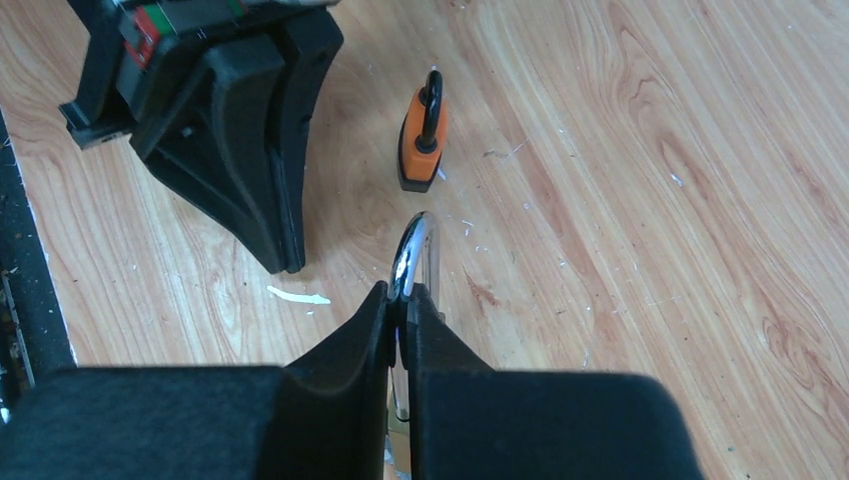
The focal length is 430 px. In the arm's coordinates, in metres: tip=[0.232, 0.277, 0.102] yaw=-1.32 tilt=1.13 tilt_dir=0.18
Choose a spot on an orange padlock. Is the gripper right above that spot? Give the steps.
Orange padlock: at (422, 139)
Where the gripper would land: (403, 293)
Offset right in the image ≈ 0.011 m
Offset up in the image ≈ 0.077 m
Image right, in the arm's axes = (cos(yaw), sin(yaw)) = (cos(-1.32), sin(-1.32)) = (0.248, -0.969)
Image up, in the arm's axes = (-sin(yaw), cos(yaw)) = (0.969, 0.248)
Move = offset right · image right + offset up · image up = 0.011 · (0.248, -0.969) + 0.077 · (0.969, 0.248) = (0.077, 0.008) m
New position = tip + move = (0.232, 0.277) + (0.077, 0.008) = (0.309, 0.285) m
Distance to move = √(0.077² + 0.008²) = 0.077 m
Lined up (within 0.02 m)? 0.077 ≥ 0.02, so no
